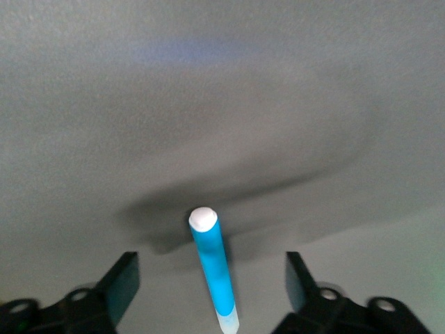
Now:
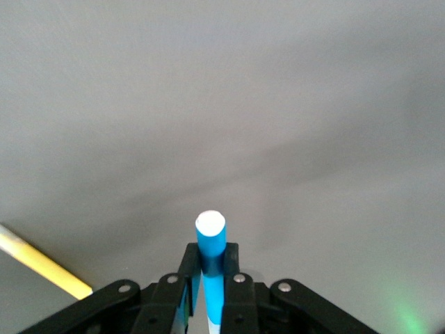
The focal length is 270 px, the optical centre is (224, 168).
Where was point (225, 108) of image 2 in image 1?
[334, 12]
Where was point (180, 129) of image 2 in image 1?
[221, 65]
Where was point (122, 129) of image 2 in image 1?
[81, 66]
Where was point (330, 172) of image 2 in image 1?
out of view
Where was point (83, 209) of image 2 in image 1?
[29, 229]
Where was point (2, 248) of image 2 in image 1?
out of view
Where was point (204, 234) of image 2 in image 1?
moved
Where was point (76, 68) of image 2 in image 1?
out of view
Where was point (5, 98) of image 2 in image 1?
out of view
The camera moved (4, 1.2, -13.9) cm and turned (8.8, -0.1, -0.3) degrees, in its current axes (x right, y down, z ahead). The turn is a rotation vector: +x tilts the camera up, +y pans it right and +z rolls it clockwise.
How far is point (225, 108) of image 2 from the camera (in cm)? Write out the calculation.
In image 1: (334, 12)
Lens distortion: small
Without the rotation = (334, 12) rotated by (-8.8, 0.1, 0.3) degrees = (327, 64)
Shift in x = 327 − 225 = 102 px
Pixels from centre = 327 − 224 = 103 px
Depth = (focal length × move right − pixels from centre × move ahead) / shift = (270 × 4 − 103 × (-13.9)) / 102 = (1080 − (-1431.7)) / 102 = 2511.7 / 102 = 24.6 cm
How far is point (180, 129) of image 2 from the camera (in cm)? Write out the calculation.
In image 1: (221, 65)
Lens distortion: small
Without the rotation = (221, 65) rotated by (-8.8, 0.1, 0.3) degrees = (222, 110)
Shift in x = 222 − 180 = 42 px
Pixels from centre = 222 − 224 = -2 px
Depth = (focal length × move right − pixels from centre × move ahead) / shift = (270 × 4 − (-2) × (-13.9)) / 42 = (1080 − 27.8) / 42 = 1052.2 / 42 = 25.1 cm
